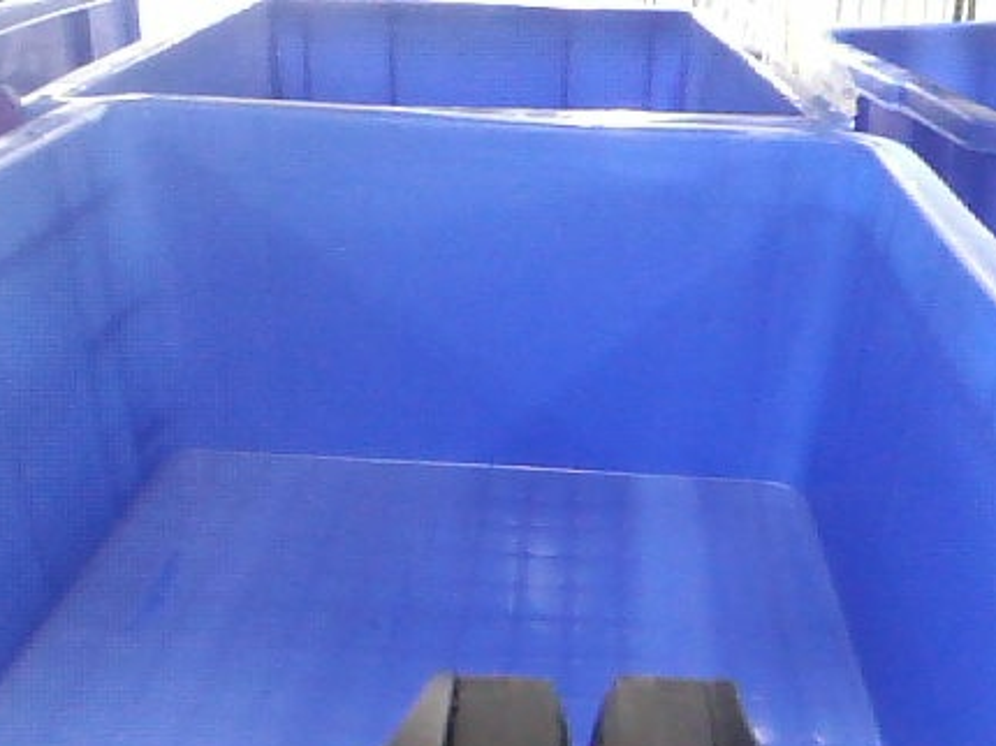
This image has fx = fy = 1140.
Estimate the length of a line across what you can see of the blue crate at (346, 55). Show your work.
Real size: about 36.9 cm
Edges: (119, 53), (749, 59)
Apparent size = sqrt((749 - 119)^2 + (59 - 53)^2) = 630 px
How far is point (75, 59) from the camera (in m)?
0.92
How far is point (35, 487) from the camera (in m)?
0.41
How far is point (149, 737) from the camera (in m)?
0.37
